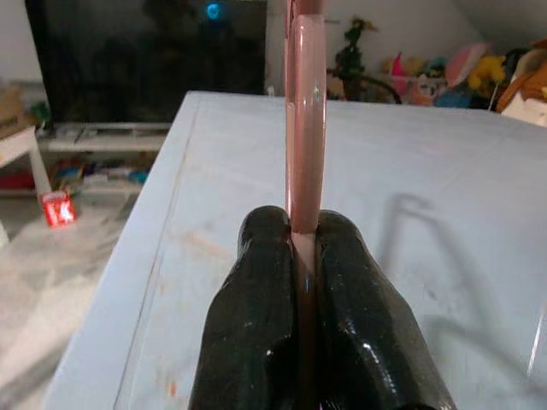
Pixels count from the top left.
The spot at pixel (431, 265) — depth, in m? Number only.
0.252
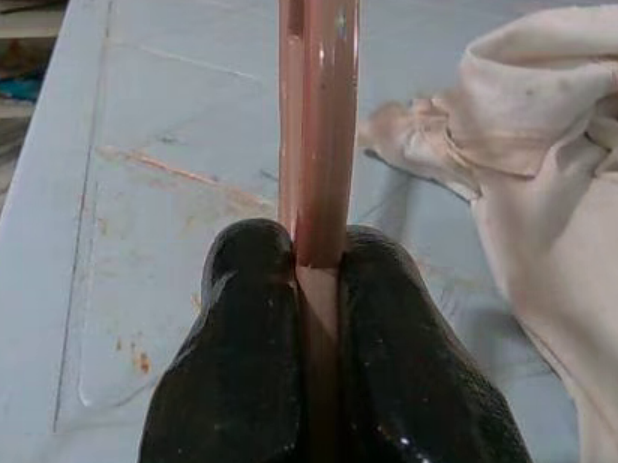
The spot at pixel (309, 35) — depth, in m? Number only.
0.076
